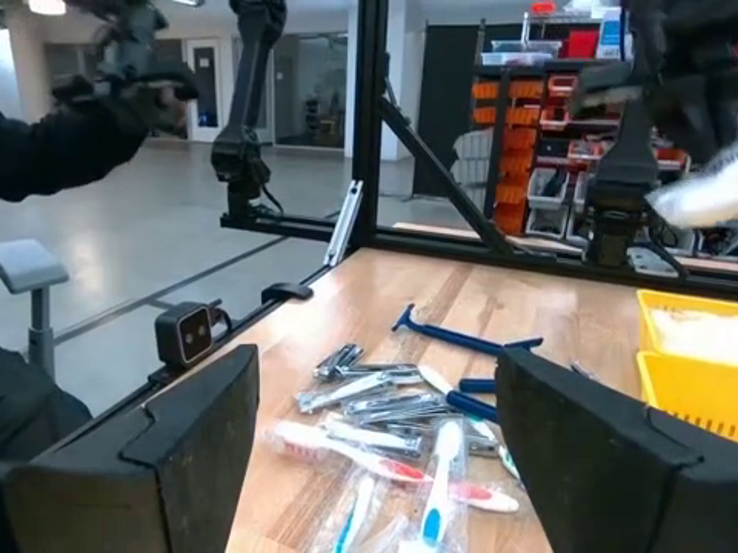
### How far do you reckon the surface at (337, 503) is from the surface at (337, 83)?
Around 183.7 inches, point to point.

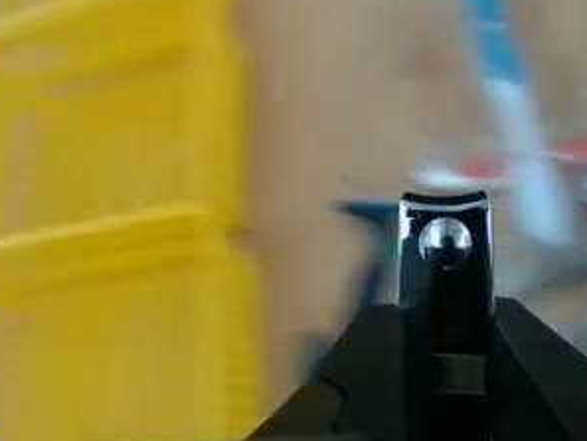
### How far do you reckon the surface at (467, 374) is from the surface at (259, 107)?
Around 9.5 inches, point to point.

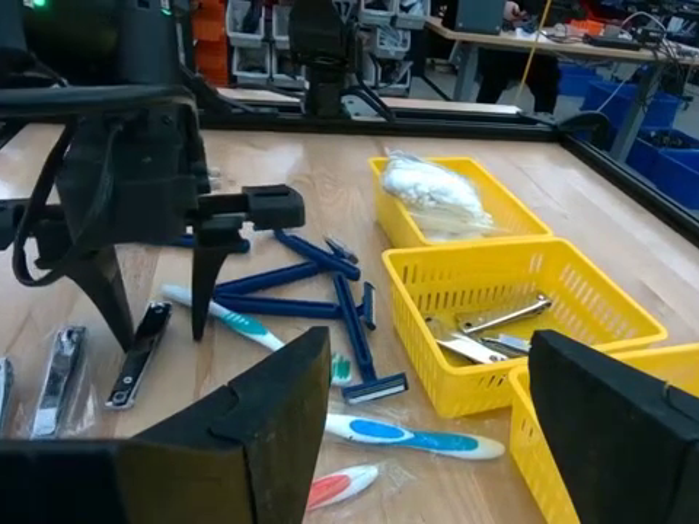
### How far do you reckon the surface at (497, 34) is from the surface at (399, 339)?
Around 88.9 inches, point to point.

